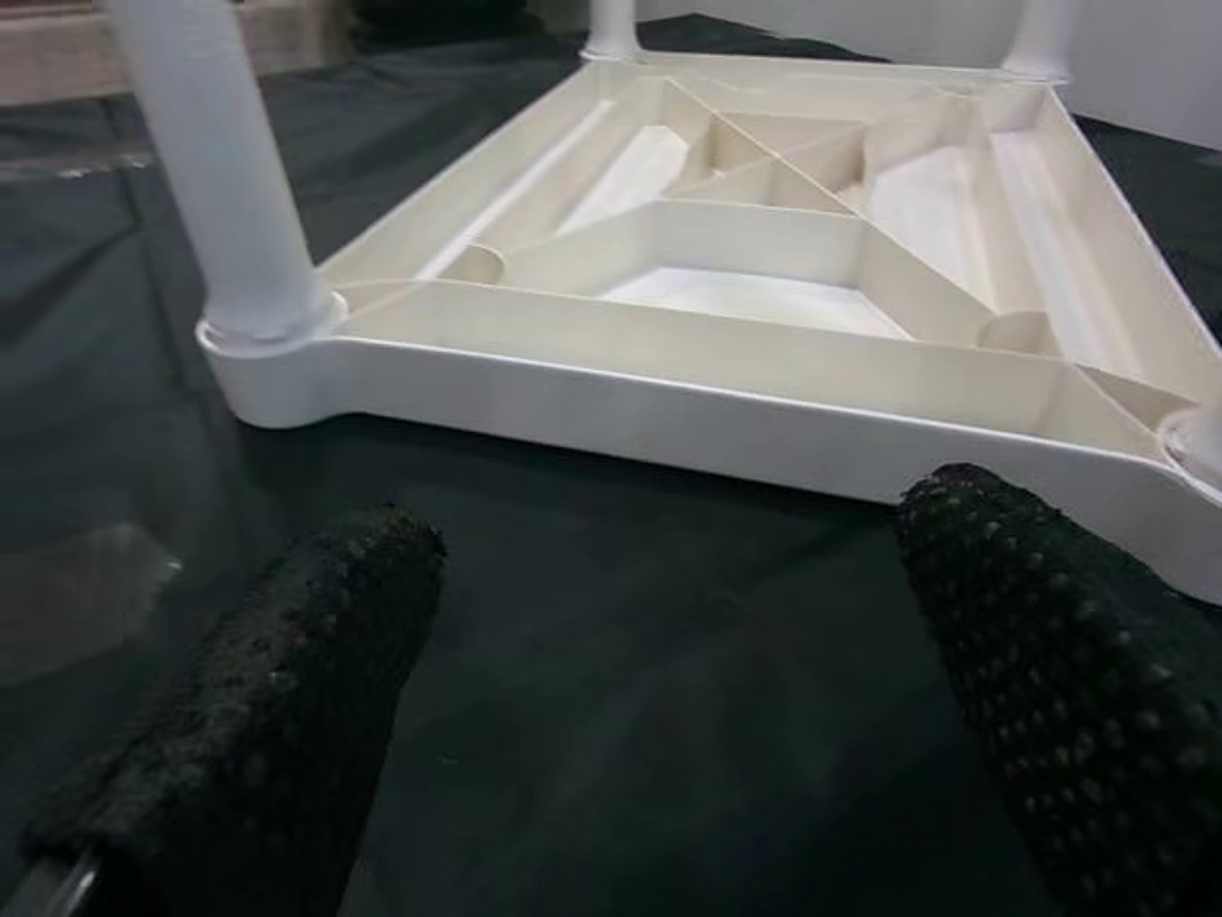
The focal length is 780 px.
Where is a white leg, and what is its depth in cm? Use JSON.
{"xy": [188, 65], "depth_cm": 20.2}
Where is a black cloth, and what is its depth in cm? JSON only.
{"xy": [680, 702], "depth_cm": 18.5}
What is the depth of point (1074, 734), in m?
0.07
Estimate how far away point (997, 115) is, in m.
0.50
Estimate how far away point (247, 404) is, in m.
0.26
